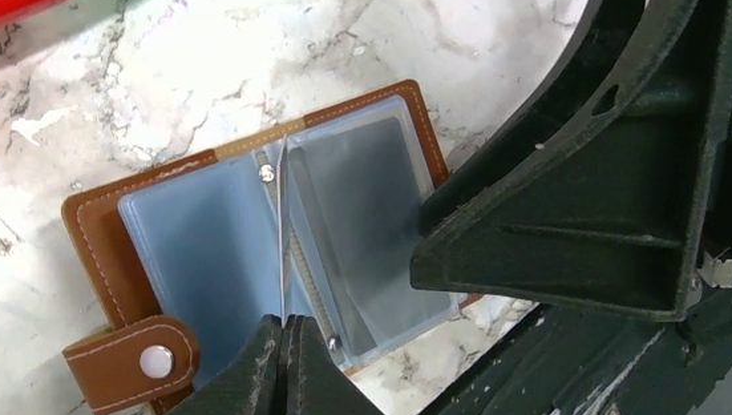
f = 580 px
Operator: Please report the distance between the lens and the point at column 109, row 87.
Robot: 19.2 centimetres.
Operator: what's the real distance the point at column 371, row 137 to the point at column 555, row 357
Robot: 15.9 centimetres.
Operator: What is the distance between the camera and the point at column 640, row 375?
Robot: 33.5 centimetres.
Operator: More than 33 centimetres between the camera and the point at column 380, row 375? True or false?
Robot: False.
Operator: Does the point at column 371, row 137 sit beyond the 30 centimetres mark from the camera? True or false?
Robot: False.
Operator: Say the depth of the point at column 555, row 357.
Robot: 30.3 centimetres.
